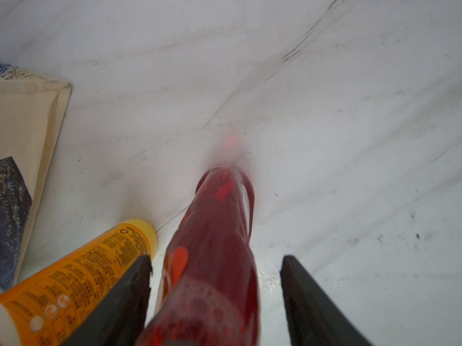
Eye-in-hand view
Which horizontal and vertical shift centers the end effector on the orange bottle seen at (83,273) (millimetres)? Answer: left 87 millimeters, down 48 millimeters
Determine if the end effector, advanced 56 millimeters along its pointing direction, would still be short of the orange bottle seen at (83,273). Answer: no
